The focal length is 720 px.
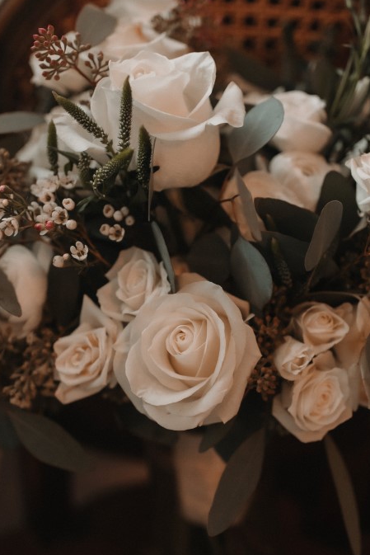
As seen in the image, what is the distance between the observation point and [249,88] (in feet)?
2.51

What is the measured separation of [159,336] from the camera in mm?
480

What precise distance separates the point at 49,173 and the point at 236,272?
0.55 ft

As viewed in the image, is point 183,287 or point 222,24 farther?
point 222,24

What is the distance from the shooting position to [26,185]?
631 mm

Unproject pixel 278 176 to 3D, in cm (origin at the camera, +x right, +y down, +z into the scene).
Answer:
(8, -8, 58)

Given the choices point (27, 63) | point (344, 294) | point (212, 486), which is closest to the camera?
point (344, 294)

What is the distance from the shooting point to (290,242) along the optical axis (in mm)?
518

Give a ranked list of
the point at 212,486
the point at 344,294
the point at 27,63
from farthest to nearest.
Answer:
1. the point at 27,63
2. the point at 212,486
3. the point at 344,294

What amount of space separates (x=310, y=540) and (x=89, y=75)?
26.8 inches

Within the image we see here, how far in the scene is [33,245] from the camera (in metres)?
0.60

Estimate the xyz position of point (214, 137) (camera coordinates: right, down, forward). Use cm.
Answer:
(2, -10, 51)

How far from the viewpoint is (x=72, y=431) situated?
1039mm

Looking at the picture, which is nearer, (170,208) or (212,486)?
(170,208)

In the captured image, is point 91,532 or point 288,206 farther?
point 91,532

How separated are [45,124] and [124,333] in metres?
0.23

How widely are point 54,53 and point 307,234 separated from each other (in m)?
0.22

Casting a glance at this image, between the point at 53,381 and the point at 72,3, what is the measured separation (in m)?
0.46

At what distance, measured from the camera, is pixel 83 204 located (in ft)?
1.71

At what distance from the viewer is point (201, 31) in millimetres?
712

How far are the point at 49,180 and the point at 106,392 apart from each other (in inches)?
7.1

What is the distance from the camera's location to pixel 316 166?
1.90 ft

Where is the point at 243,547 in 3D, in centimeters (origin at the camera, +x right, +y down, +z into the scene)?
(6, 30, 77)
